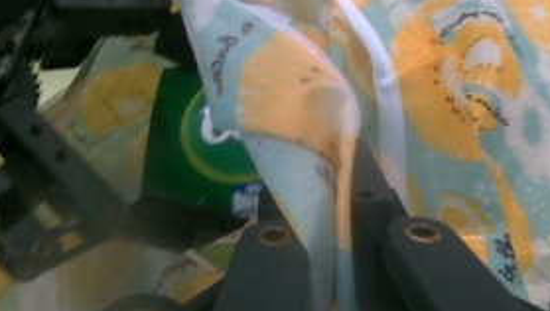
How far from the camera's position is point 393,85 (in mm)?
123

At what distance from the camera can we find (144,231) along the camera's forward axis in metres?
0.12

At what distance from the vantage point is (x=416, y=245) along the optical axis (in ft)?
0.22

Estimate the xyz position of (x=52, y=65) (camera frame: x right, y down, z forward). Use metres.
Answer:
(-0.081, -0.033, 0.156)

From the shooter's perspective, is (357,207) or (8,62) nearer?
(357,207)

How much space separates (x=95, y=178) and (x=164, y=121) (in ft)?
0.17

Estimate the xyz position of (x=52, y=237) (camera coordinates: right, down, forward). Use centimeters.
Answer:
(-6.1, 2.2, 11.8)

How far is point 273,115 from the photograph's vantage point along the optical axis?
9.5cm

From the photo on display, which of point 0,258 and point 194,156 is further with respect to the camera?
point 194,156

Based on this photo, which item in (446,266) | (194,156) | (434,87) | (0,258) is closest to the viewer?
(446,266)

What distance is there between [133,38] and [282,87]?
0.334ft

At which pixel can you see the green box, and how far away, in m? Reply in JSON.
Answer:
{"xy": [192, 150], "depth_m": 0.166}

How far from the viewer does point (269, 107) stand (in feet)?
0.32

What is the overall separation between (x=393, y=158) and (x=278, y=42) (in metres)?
0.04

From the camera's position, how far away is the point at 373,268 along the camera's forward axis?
0.08 m

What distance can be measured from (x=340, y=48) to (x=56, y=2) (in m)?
0.09

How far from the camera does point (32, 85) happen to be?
0.434 ft

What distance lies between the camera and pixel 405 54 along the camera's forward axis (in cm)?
13.7
